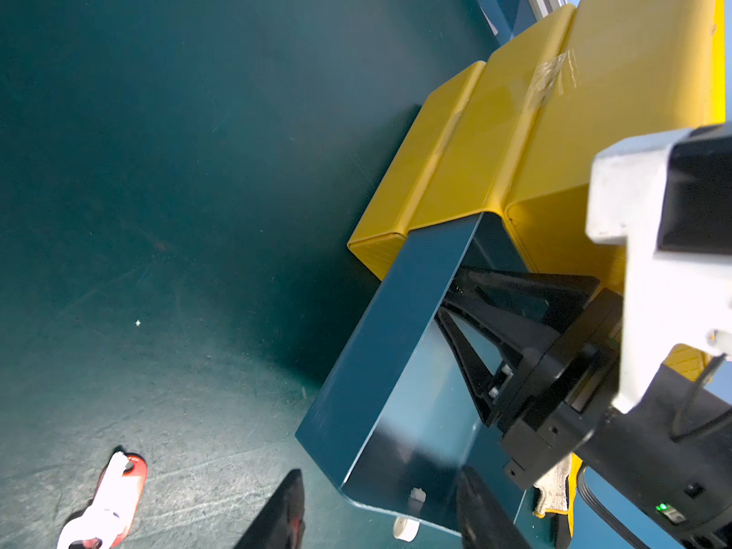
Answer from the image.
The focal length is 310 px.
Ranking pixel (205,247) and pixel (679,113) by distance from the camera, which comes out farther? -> Pixel (205,247).
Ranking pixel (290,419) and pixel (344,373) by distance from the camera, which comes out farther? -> Pixel (290,419).
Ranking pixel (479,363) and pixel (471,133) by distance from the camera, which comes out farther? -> Pixel (471,133).
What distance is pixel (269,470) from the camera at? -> 23.1 cm.
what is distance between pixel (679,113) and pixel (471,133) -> 11.2 cm.
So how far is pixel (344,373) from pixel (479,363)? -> 7.5 cm.
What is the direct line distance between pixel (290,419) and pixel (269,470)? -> 3.6 cm.
